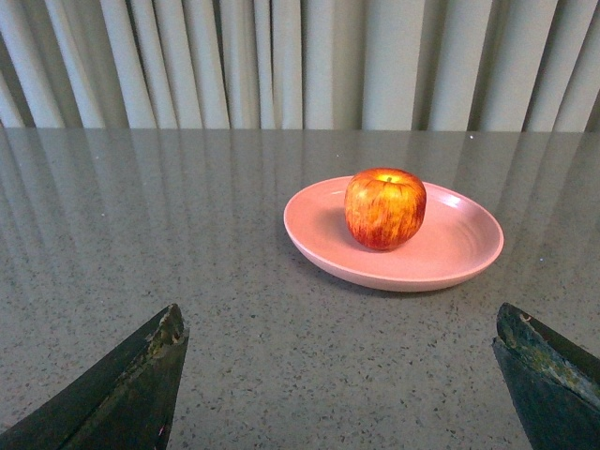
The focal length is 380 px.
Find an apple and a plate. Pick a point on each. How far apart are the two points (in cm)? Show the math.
Apple: pixel (386, 208), depth ≈ 29.5 cm
Plate: pixel (459, 245), depth ≈ 33.7 cm
Difference across the image ≈ 8.2 cm
Depth difference = 33.7 − 29.5 = 4.2 cm
Total distance = √(difference across the image² + depth difference²) = √(8.2² + 4.2²) = 9.2 cm
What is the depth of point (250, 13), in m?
0.621
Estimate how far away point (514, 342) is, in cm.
9.0
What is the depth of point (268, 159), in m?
0.562
